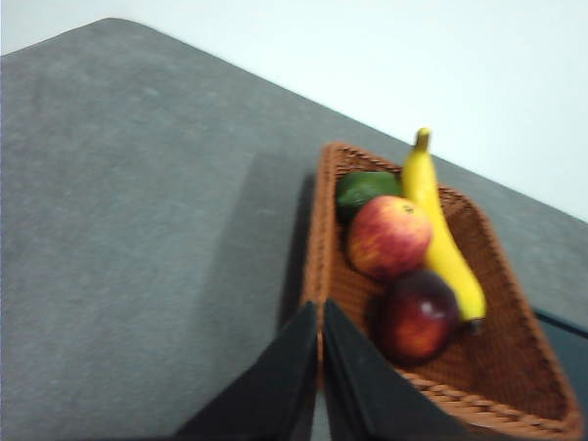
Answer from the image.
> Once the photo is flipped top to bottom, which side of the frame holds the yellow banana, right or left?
right
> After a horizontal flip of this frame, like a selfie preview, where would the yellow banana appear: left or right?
left
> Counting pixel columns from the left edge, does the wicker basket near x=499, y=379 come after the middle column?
yes
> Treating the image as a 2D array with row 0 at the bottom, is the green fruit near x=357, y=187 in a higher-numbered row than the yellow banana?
yes
